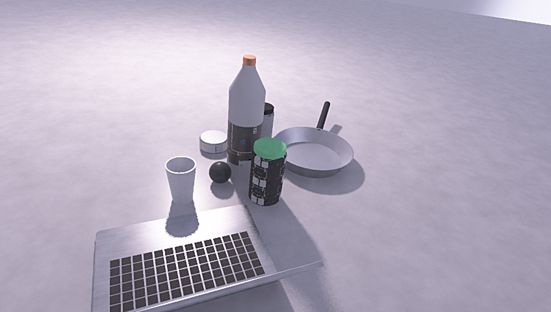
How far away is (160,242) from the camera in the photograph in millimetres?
653

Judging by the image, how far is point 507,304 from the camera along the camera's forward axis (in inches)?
24.94

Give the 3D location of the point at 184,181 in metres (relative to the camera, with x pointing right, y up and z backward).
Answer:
(-0.199, -0.056, -0.726)

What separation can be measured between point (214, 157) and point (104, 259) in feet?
1.343

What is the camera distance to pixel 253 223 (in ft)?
2.375

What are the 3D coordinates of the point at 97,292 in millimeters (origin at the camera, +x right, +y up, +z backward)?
(-298, -229, -552)

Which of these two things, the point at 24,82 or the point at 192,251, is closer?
the point at 192,251

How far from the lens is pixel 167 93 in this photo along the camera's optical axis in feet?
4.185

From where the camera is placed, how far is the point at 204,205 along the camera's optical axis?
0.773m

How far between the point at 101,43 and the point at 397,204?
163.3 centimetres

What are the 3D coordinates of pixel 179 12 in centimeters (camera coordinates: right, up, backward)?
(-74.1, 111.3, -255.2)

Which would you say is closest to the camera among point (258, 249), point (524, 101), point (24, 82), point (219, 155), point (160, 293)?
point (160, 293)

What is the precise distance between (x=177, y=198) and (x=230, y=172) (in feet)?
0.480

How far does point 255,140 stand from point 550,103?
5.500 feet

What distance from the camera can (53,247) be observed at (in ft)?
2.074

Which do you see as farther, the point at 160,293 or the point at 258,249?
the point at 258,249

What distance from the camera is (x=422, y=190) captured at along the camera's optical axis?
91.6 centimetres

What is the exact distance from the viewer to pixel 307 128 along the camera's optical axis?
1065 mm

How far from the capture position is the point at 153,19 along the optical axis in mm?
2266

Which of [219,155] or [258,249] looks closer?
[258,249]

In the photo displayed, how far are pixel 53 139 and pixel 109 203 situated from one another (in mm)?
349

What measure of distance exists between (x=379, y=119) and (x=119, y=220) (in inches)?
38.58

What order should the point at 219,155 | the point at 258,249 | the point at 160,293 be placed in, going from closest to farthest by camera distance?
the point at 160,293 → the point at 258,249 → the point at 219,155
